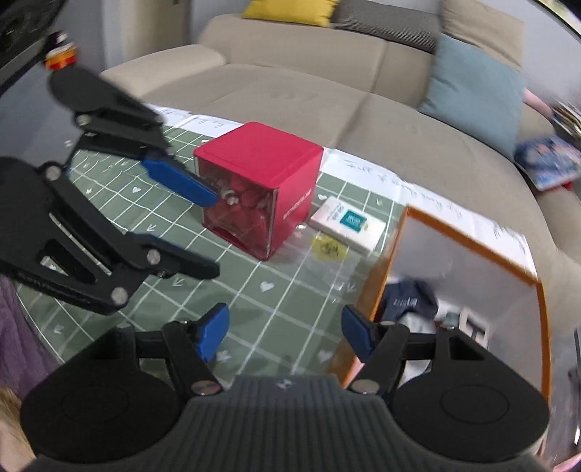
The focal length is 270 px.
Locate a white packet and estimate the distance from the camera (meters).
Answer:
(345, 225), 0.371 meters

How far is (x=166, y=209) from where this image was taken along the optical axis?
0.378 m

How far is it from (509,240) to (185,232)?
2.046 feet

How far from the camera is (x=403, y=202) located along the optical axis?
0.458 m

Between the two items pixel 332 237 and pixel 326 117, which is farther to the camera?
pixel 326 117

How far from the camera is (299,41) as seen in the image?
0.969 meters

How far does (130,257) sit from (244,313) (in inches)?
7.98

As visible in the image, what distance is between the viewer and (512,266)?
23.1cm

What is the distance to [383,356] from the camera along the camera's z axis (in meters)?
0.069

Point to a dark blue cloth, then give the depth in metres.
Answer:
(410, 301), 0.291 metres

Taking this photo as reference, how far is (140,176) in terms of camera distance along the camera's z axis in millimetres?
423

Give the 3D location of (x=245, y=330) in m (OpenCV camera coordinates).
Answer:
(-0.042, 0.090, 0.275)

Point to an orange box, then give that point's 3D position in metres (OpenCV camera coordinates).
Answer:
(378,291), at (0.069, 0.034, 0.193)

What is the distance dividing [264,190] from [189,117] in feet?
1.546

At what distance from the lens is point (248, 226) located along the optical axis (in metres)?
0.317

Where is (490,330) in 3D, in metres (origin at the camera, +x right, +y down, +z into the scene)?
(0.282, 0.117, 0.283)

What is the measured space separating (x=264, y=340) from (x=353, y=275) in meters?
0.141

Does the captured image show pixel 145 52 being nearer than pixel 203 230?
No

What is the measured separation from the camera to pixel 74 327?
0.771 ft

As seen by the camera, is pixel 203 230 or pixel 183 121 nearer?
pixel 203 230

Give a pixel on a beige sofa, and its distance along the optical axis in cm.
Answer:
[291,91], 77.0 cm
